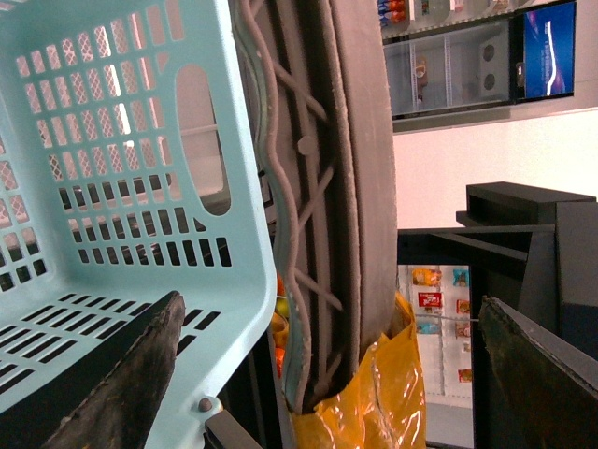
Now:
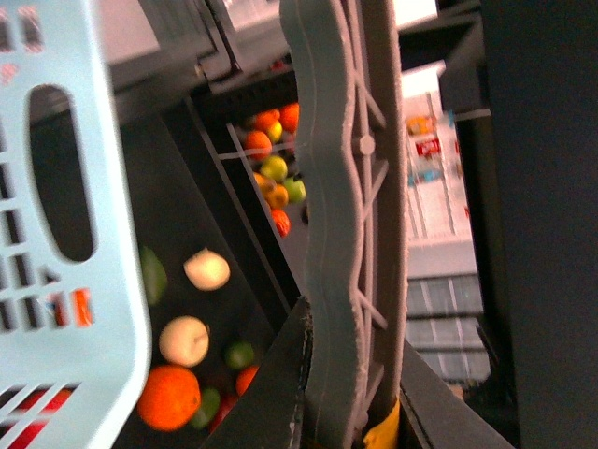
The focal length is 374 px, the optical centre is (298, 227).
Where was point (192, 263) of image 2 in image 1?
hidden
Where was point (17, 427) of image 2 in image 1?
out of view
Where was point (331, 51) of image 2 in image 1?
moved
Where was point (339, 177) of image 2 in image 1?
moved
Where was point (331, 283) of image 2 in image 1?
moved
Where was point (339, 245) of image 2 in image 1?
moved
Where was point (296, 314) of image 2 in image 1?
on the gripper
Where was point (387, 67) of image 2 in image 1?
moved
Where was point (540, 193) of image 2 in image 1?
out of view
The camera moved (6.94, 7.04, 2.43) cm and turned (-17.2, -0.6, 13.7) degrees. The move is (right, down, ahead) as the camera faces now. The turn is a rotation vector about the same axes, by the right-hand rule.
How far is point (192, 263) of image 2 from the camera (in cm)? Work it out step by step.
In image 1: hidden, so can't triangulate
Estimated depth ≈ 73.9 cm
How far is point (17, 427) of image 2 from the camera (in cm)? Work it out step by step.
In image 1: out of view, so can't triangulate
Estimated depth ≈ 18.8 cm
